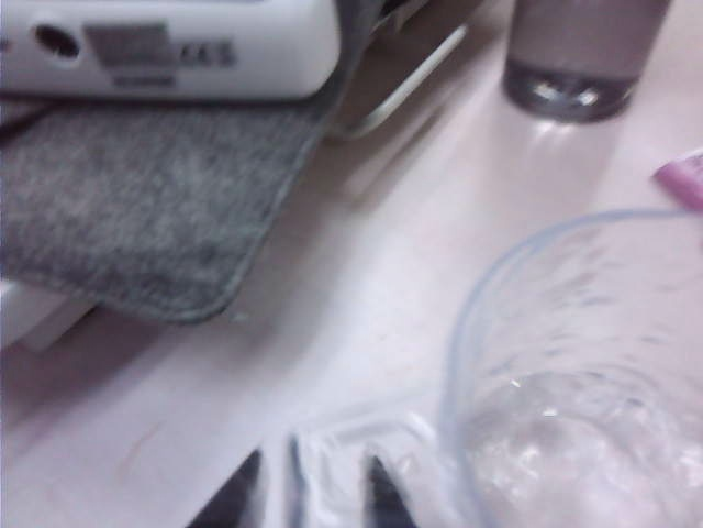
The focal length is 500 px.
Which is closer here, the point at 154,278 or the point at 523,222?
the point at 154,278

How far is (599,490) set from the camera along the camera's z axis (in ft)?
0.510

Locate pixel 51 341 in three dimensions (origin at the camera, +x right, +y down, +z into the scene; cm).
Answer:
(-12.0, 2.9, 19.4)

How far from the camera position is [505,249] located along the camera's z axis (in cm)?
21.5

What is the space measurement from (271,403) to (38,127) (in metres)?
0.124

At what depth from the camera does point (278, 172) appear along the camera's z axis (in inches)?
6.28

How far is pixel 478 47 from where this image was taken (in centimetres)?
30.9

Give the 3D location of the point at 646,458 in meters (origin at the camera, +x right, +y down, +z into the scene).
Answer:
(0.091, 0.061, 0.159)

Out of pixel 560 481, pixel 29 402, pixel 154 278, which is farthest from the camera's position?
pixel 29 402

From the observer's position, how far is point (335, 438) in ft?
0.561

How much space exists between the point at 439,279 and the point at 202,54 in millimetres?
120

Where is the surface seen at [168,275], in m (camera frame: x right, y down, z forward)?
(-0.053, 0.003, 0.137)

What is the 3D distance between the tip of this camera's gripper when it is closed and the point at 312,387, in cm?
8.8

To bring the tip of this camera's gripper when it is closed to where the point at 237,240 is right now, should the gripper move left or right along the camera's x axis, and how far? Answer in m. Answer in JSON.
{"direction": "left", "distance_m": 0.026}

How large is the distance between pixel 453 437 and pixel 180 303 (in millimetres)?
98

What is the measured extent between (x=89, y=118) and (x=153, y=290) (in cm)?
7.5

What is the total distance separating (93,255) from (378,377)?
10.2 cm

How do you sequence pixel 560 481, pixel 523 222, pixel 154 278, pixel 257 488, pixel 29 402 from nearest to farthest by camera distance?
pixel 257 488 < pixel 154 278 < pixel 560 481 < pixel 29 402 < pixel 523 222

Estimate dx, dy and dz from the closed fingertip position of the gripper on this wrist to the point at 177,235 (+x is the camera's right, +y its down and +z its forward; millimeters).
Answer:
(-43, -46, 47)

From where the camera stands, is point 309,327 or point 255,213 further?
point 309,327

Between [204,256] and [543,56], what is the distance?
19.8cm

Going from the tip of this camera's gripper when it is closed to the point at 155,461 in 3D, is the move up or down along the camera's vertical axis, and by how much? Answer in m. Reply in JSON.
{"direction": "down", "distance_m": 0.029}

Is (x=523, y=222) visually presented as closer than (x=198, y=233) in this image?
No

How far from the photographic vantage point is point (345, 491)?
0.161 metres

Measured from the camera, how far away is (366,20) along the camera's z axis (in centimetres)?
19.4

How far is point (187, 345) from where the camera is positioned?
7.73 inches

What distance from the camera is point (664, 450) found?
0.524 feet
